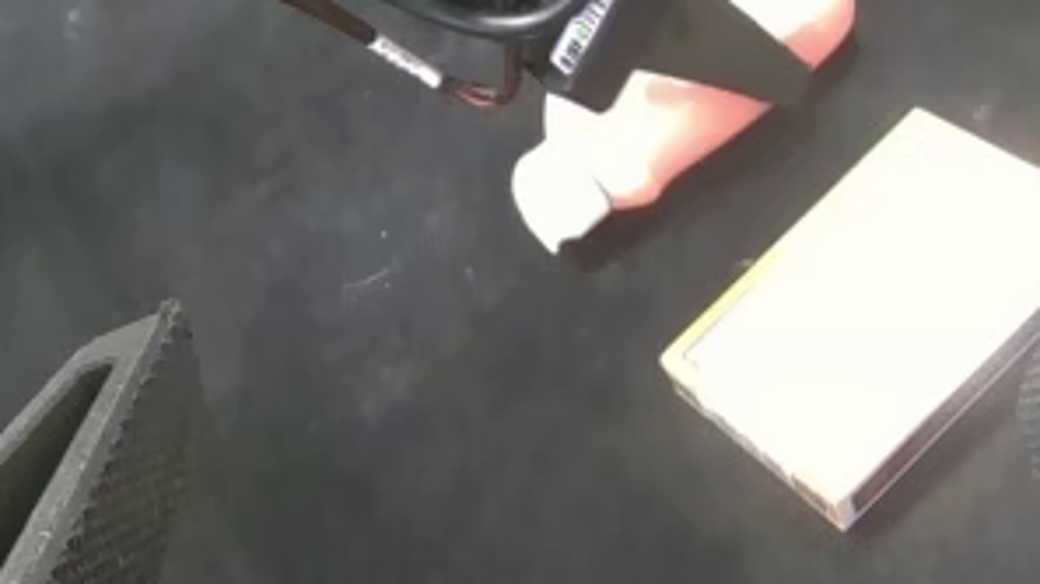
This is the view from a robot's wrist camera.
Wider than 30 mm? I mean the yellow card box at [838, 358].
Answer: Yes
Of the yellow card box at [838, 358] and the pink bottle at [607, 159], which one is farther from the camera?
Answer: pink bottle
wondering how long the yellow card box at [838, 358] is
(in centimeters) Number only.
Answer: 9.8
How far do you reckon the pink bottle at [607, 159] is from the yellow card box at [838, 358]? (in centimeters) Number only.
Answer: 9.2
